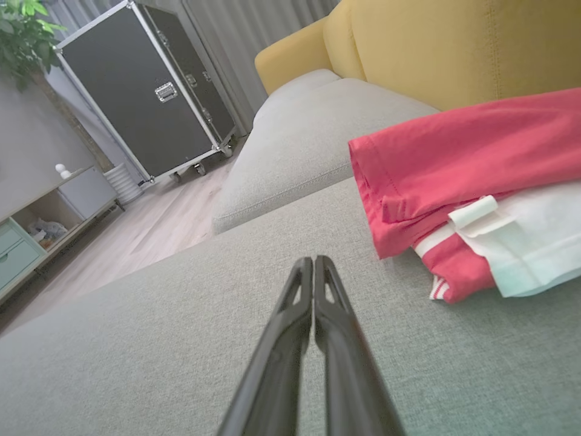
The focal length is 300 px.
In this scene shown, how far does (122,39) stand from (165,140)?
731mm

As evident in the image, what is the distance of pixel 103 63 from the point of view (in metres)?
2.325

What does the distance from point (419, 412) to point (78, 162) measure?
3.740 metres

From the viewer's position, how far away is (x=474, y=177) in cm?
18.2

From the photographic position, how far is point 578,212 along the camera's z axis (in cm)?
15.0

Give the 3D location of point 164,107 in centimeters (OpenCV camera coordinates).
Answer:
(-97.9, -86.1, 246.1)

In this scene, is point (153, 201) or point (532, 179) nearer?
point (532, 179)

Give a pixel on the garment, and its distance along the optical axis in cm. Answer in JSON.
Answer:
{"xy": [515, 145], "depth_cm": 18.7}

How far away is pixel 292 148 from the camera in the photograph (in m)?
0.700

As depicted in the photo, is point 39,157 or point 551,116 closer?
point 551,116

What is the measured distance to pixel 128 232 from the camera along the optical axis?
2.240 m

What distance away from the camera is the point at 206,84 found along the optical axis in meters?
2.974

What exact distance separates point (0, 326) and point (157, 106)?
5.919 ft

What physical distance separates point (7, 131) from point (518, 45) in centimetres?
342.3

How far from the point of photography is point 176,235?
1717 millimetres

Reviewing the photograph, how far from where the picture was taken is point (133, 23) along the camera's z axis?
2.211 m

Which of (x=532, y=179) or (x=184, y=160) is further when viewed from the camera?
(x=184, y=160)

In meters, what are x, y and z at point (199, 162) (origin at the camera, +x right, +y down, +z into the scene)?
(-0.798, -0.483, 2.730)
